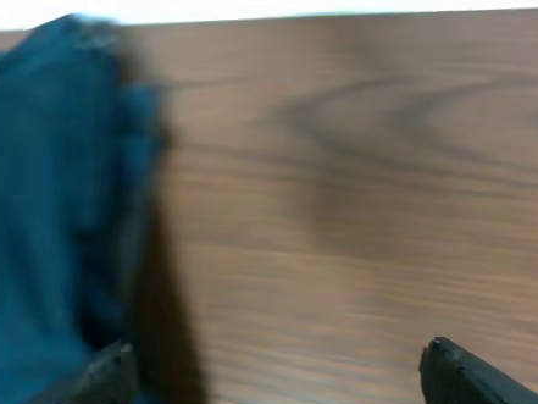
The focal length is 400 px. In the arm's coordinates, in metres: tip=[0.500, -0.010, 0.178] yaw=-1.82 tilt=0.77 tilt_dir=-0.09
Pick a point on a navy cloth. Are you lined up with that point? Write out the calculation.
Navy cloth: pixel (23, 142)
Where the gripper would land if lowered straight down: (318, 348)
Error right in the picture ≈ -0.195 m
Error up in the picture ≈ 0.132 m
Picture right, in the arm's axes = (cos(yaw), sin(yaw)) = (cos(-1.82), sin(-1.82)) = (-0.247, -0.969)
Picture up, in the arm's axes = (-sin(yaw), cos(yaw)) = (0.969, -0.247)
Move = error right * picture right + error up * picture up = -0.195 * (-0.247, -0.969) + 0.132 * (0.969, -0.247) = (0.176, 0.156) m
Goal = tip + move = (0.500, -0.010) + (0.176, 0.156) = (0.676, 0.146) m
Length of the move = sqrt(0.176^2 + 0.156^2) = 0.235 m
Lined up (within 0.02 m)? 0.235 >= 0.02, so no
